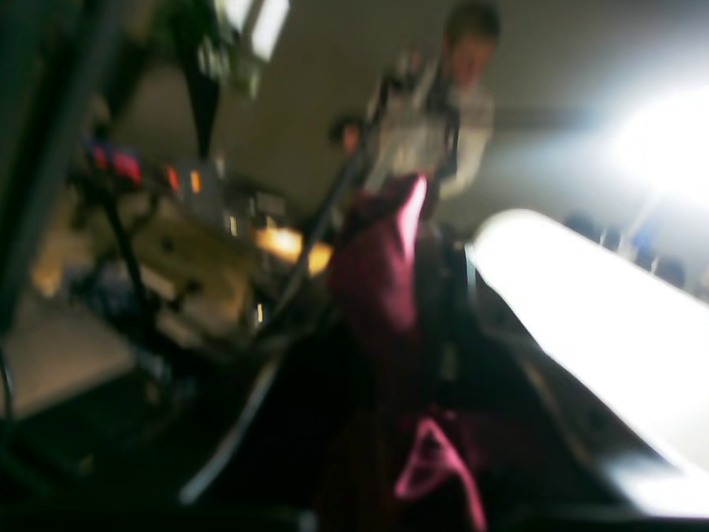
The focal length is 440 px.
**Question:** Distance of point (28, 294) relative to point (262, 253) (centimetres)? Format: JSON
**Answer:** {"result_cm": 52.5}

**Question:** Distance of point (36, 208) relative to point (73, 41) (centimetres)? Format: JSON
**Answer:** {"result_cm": 17.8}

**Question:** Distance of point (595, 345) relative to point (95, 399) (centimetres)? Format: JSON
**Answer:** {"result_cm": 90.0}

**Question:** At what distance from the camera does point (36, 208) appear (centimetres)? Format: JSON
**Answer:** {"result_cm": 50.3}

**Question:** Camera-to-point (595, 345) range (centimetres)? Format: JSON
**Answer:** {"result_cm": 56.5}

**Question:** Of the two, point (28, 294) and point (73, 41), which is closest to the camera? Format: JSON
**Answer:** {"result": "point (73, 41)"}

